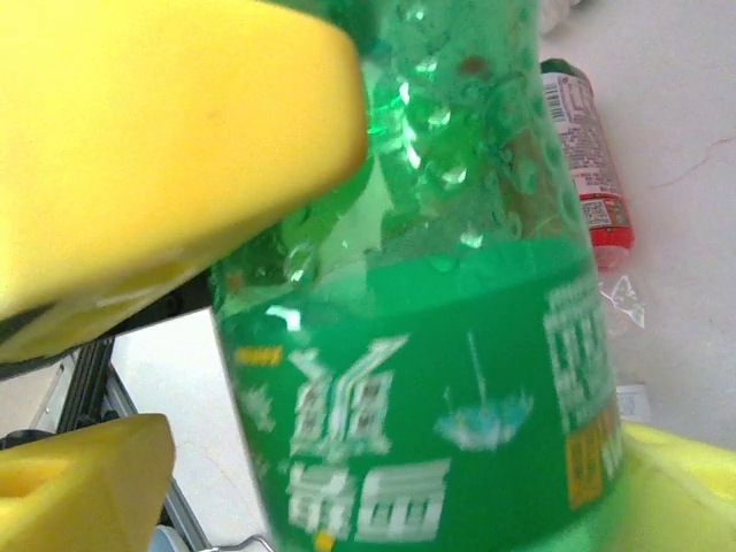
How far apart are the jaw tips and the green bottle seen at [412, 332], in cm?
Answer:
4.7 centimetres
